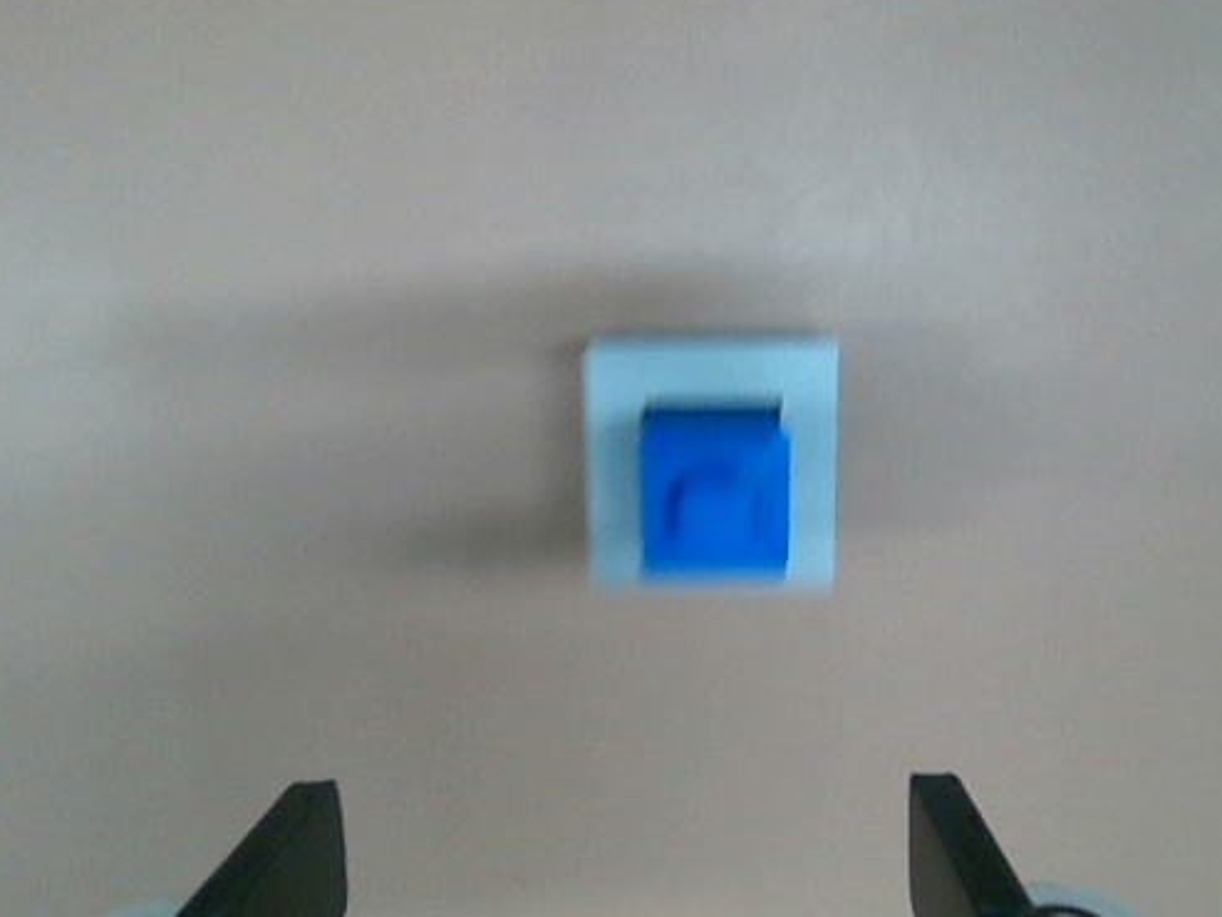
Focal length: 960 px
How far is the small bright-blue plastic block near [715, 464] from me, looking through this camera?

About 318 millimeters.

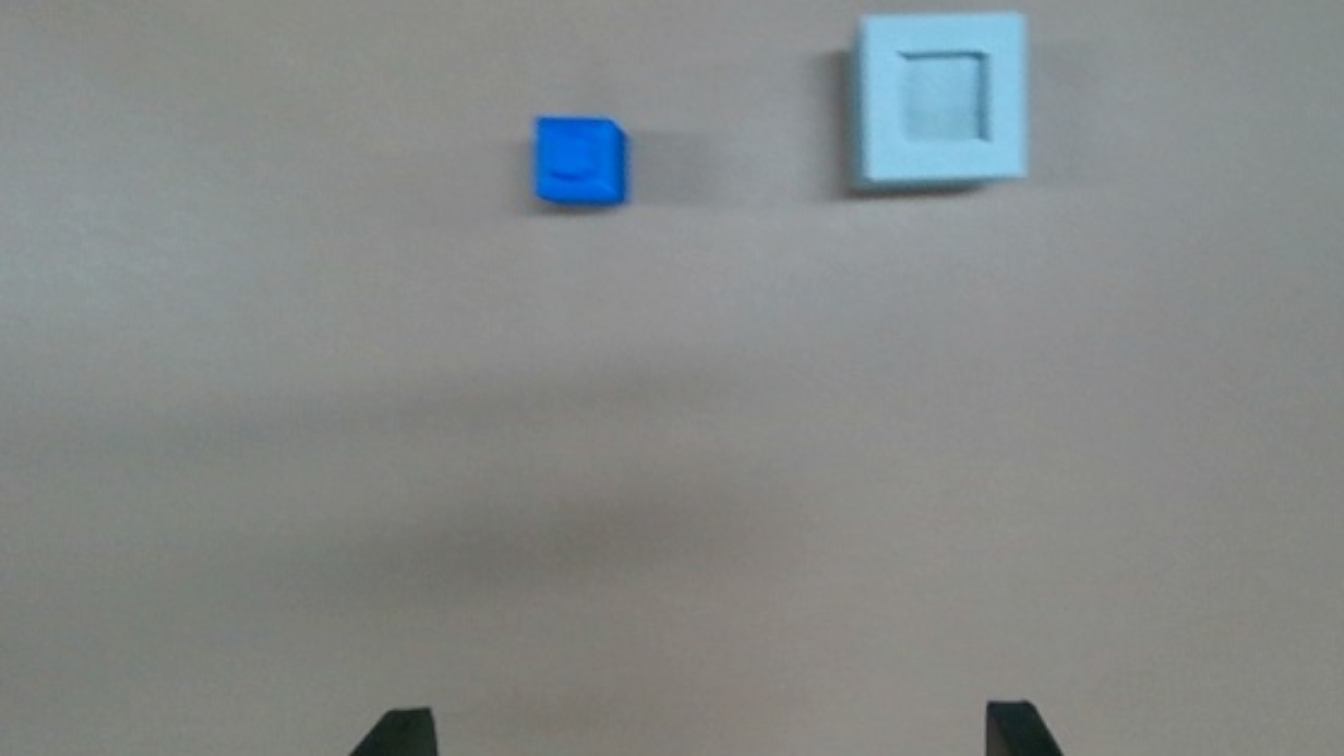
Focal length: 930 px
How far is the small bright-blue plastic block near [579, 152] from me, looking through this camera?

About 515 millimeters.

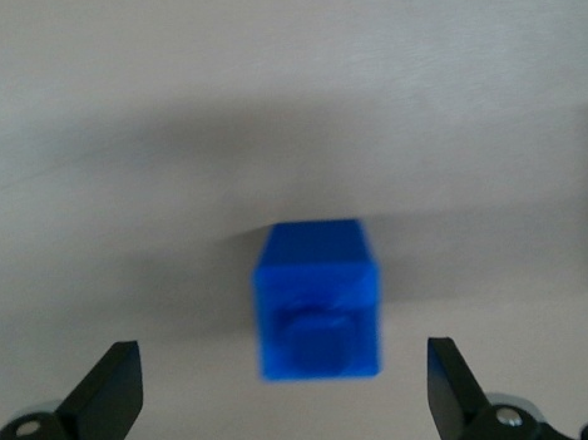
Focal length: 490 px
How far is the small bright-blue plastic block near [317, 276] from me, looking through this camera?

About 178 millimeters.

